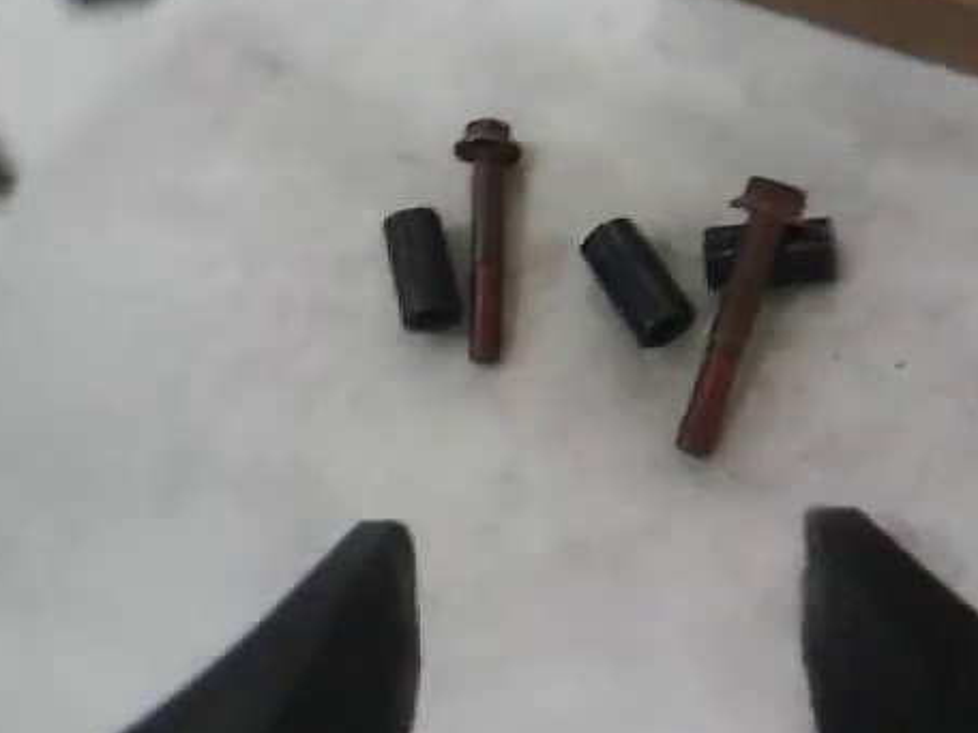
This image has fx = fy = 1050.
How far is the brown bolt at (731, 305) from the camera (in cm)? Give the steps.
Physical size ≈ 7.2 cm
Opposite edges: (680, 448), (777, 182)
Size in the image = sqrt((777 - 680)^2 + (448 - 182)^2) = 283 px
Depth = focal length * physical size / size in the image = 1050 * 7.2 / 283 = 26.7 cm
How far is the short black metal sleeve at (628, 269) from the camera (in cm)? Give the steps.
Physical size ≈ 3.6 cm
Opposite edges: (601, 228), (675, 339)
Size in the image = sqrt((675 - 601)^2 + (339 - 228)^2) = 133 px
Depth = focal length * physical size / size in the image = 1050 * 3.6 / 133 = 28.4 cm
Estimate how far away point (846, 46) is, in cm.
30.7
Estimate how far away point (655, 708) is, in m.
0.253
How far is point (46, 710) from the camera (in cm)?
29.0
